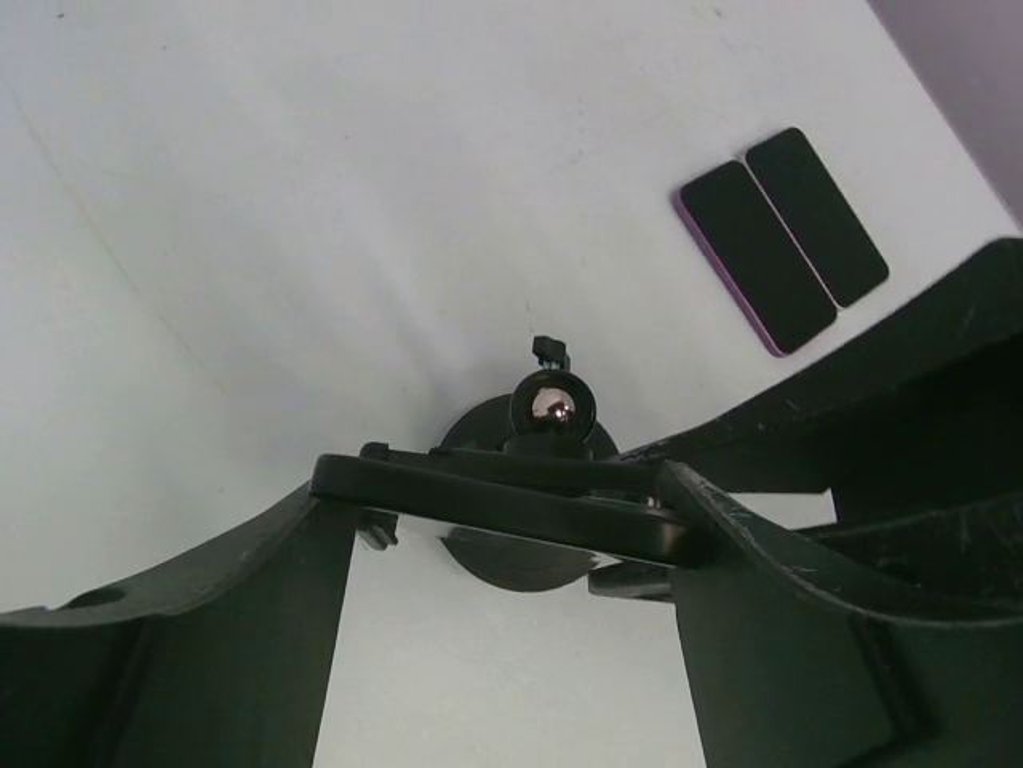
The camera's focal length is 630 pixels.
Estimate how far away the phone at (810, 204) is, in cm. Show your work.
True size ≈ 14.2 cm
Opposite edges: (769, 140), (866, 291)
Size in pixels = √((866 − 769)² + (291 − 140)²) = 179 px
Distance from the camera = focal length × true size ÷ size in pixels = 630 × 14.2 ÷ 179 = 50.0 cm
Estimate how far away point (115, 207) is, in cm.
35.2
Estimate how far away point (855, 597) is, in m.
0.069
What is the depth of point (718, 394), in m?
0.436
